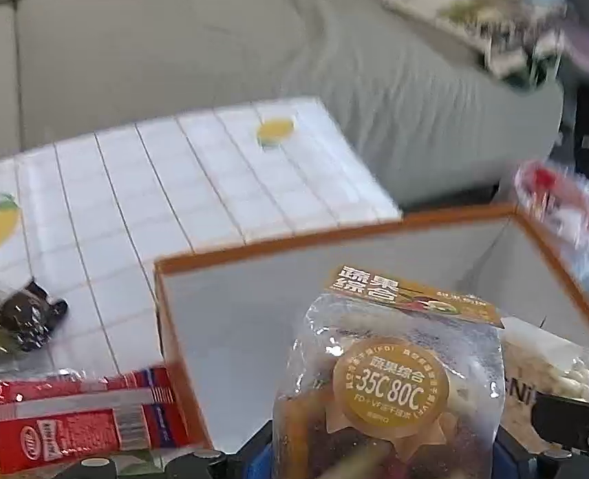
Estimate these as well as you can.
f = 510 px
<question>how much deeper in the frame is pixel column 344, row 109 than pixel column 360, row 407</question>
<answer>about 0.632 metres</answer>
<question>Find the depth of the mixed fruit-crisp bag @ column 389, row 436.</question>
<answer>about 0.121 metres</answer>
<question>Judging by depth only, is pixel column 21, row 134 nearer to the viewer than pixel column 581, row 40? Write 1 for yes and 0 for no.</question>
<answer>1</answer>
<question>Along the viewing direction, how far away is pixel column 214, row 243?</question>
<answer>about 0.468 metres</answer>
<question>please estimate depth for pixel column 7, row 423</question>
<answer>about 0.277 metres</answer>
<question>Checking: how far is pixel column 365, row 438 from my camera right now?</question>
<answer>about 0.122 metres</answer>
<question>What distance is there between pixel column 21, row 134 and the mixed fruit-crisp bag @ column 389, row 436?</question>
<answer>about 0.612 metres</answer>
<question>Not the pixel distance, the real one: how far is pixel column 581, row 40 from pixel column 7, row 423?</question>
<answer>about 1.390 metres</answer>
